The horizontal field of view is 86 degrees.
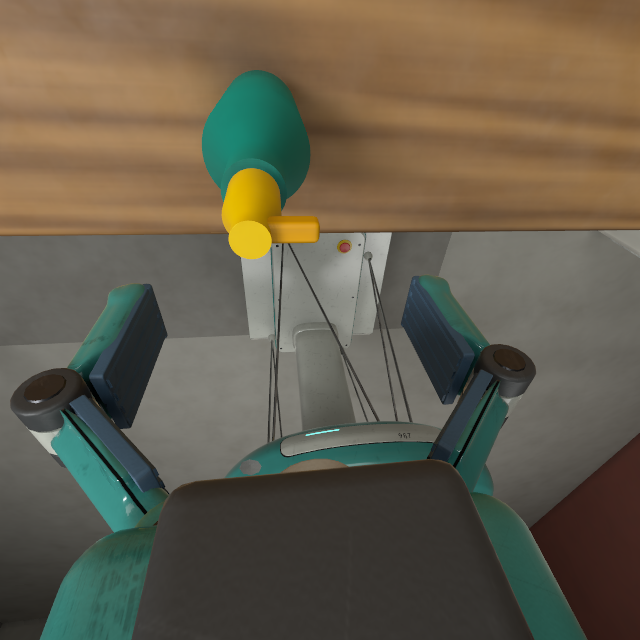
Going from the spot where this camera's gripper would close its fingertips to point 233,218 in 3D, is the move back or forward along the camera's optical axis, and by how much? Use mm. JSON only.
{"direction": "back", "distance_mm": 18}

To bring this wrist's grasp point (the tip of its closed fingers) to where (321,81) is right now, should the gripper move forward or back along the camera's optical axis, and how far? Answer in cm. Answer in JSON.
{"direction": "forward", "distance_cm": 13.9}

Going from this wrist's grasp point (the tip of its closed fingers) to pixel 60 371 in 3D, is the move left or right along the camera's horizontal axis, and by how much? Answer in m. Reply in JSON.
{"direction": "left", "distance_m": 0.054}

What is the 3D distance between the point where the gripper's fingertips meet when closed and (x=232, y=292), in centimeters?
131.4

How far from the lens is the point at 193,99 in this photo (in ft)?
0.89

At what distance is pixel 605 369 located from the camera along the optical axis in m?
2.07

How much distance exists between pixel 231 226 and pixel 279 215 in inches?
0.83

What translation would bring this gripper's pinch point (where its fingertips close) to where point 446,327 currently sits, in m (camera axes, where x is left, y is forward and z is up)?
(-0.053, -0.026, -0.009)

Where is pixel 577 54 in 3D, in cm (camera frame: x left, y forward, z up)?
(-21.2, 28.3, 21.9)

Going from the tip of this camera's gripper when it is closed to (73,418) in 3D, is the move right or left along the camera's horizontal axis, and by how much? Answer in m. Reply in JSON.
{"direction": "left", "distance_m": 0.044}

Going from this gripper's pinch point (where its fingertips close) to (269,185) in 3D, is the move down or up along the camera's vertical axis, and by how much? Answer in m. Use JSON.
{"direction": "up", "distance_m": 0.045}

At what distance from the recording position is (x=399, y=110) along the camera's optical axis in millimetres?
294

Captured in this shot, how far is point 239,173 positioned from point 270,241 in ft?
0.13

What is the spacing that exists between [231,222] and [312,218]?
1.10 inches

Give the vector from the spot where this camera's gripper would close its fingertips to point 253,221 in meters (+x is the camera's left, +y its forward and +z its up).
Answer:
(0.009, -0.025, 0.025)

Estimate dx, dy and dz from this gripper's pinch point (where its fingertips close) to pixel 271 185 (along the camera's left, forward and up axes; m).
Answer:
(0.006, -0.003, 0.046)

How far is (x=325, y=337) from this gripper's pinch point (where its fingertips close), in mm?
1081

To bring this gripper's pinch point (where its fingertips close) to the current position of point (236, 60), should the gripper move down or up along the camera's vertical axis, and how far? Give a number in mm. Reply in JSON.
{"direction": "up", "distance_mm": 190}

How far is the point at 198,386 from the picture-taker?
1748 mm

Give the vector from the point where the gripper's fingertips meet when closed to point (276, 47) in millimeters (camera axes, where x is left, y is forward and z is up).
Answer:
(20, 122, 198)
